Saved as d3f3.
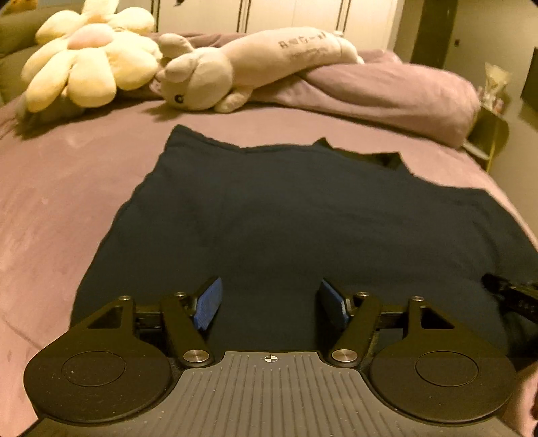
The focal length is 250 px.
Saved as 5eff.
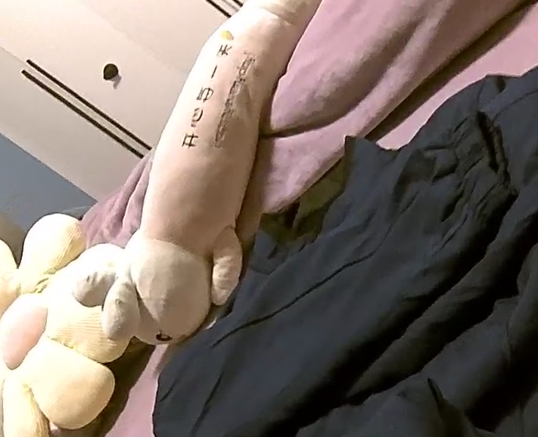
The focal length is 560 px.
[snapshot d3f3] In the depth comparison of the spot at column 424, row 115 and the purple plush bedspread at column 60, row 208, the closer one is the purple plush bedspread at column 60, row 208.
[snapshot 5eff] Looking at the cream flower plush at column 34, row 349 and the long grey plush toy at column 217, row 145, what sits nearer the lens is the long grey plush toy.
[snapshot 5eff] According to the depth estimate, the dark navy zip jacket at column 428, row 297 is 33.1 cm from the camera.
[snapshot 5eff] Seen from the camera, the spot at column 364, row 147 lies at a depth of 60.1 cm.
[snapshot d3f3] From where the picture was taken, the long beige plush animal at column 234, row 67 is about 51.8 cm away.
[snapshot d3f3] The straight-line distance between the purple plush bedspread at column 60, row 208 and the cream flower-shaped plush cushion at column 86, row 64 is 45.4 cm.
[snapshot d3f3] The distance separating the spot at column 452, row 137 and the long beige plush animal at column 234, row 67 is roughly 66.4 cm.
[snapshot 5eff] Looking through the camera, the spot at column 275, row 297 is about 50.5 cm away.
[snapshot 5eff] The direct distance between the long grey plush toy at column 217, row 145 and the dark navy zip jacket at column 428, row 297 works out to 50.6 cm.
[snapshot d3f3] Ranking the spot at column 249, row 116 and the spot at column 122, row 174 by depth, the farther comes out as the spot at column 249, row 116.
